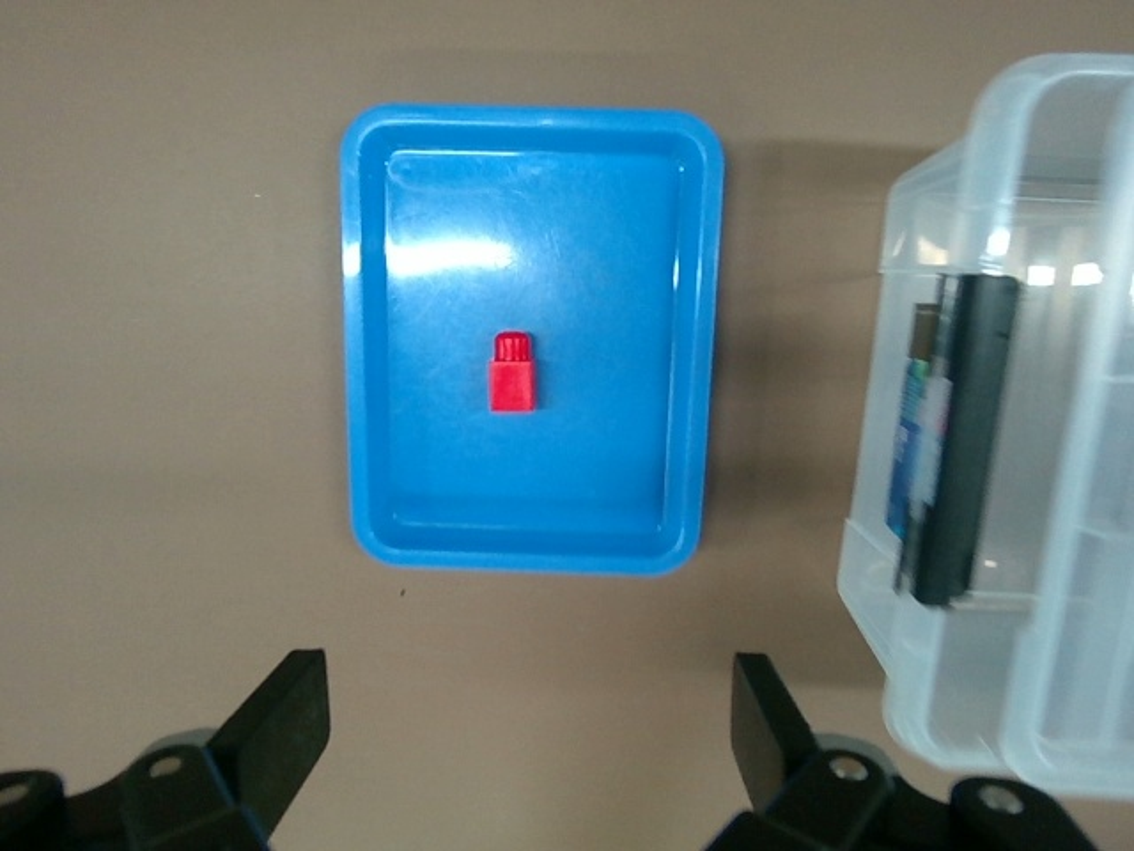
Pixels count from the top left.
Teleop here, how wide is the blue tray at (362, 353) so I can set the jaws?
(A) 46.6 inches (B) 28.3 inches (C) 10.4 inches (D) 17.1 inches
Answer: C
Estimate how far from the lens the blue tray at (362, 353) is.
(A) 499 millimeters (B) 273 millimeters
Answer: A
